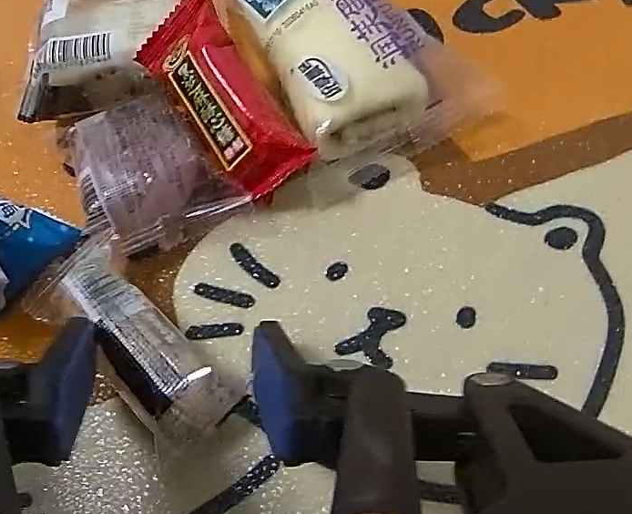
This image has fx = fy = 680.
whats closer to the camera the surface at <327, 440> or the surface at <443, 340> -> Pretty sure it's the surface at <327, 440>.
I'd like to know how much farther the surface at <224, 488> is than the surface at <498, 444> from where the camera is. (in mm) A rough figure will do. -> My estimate is 76 mm.
How far away from the viewer does the surface at <2, 442> sit (mm)? A rough figure will do. -> I'd estimate 72 mm.
Give me the depth of the surface at <459, 250>. (in mm) A rough figure will do. -> 189 mm or so.
Along the viewing direction, how far away is the surface at <268, 71> (mm)? A rough figure will do. -> Its depth is about 216 mm.
If you stretched a string from the surface at <268, 71> straight to the surface at <2, 442>, how long would it be (mm)? A rough figure will do. -> roughly 168 mm
Based on this photo, what's the distance between the surface at <459, 250> and the surface at <327, 440> (mm)? A rough figure will do. -> Best guess: 103 mm.
Kindly provide the distance between the surface at <224, 488> and the surface at <443, 340>. (in mm) A rough figure will do. -> roughly 66 mm
